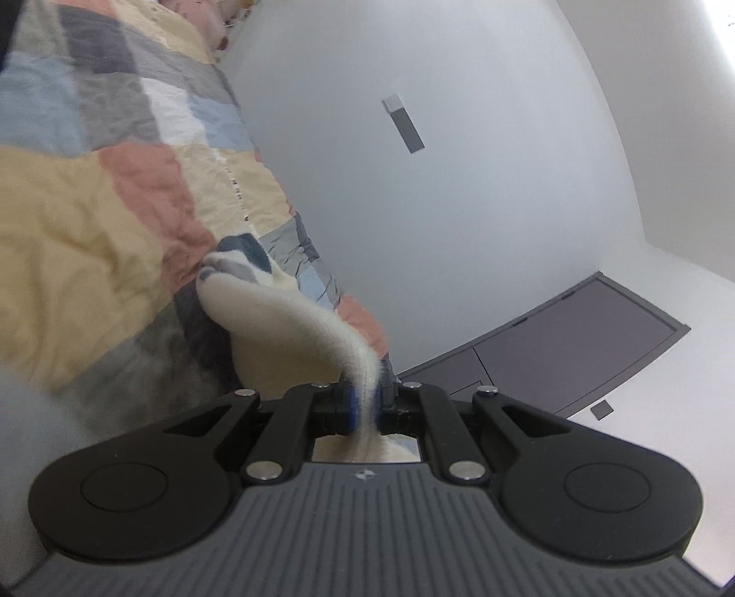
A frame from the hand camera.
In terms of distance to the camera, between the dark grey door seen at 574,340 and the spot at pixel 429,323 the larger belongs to the spot at pixel 429,323.
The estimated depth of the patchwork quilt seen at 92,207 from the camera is 0.26 metres.
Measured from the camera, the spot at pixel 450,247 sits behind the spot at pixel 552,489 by 2.01 metres.
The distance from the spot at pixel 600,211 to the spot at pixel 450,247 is 1.16 metres.
